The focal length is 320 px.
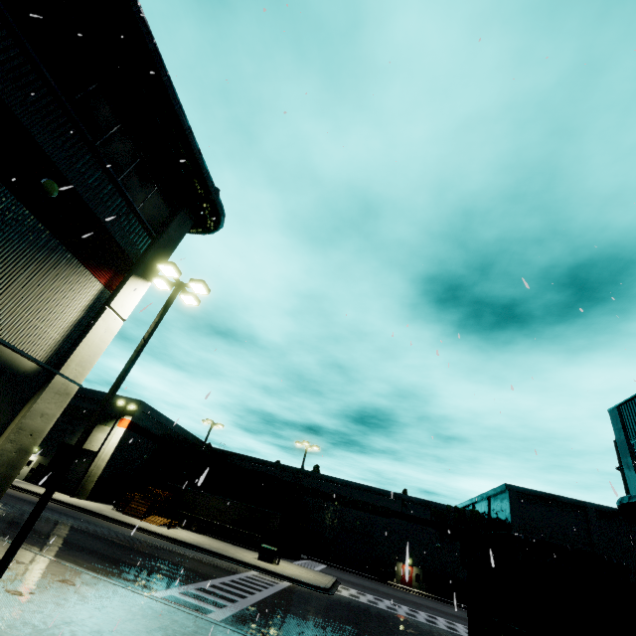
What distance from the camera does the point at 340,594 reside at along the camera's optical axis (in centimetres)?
2314

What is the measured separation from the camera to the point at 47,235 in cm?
879

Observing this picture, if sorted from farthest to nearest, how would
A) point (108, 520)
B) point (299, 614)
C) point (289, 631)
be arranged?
point (108, 520)
point (299, 614)
point (289, 631)

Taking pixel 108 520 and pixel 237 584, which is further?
pixel 108 520

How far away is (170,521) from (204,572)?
14837 mm

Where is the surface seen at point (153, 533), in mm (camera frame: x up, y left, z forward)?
(-16840, 12873, 24891)

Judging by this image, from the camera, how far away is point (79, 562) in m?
12.7

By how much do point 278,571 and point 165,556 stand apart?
8.83m

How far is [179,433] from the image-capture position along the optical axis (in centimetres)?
4681

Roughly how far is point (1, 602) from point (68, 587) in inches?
91.3

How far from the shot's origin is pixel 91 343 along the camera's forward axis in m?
10.3

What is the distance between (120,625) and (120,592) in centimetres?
276

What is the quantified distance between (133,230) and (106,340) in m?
4.06

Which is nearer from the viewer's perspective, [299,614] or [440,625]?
[299,614]

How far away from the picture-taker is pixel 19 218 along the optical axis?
811cm

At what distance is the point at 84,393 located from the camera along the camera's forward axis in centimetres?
4022

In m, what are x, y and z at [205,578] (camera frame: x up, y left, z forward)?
(-13.20, 5.71, 16.09)

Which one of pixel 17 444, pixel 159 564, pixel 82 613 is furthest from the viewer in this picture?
pixel 159 564

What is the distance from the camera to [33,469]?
35.4 metres

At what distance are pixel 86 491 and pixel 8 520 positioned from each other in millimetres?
20520

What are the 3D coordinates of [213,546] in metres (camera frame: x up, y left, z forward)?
(-19.21, 8.83, 26.78)

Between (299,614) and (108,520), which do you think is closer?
(299,614)

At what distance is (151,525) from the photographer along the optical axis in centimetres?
2861
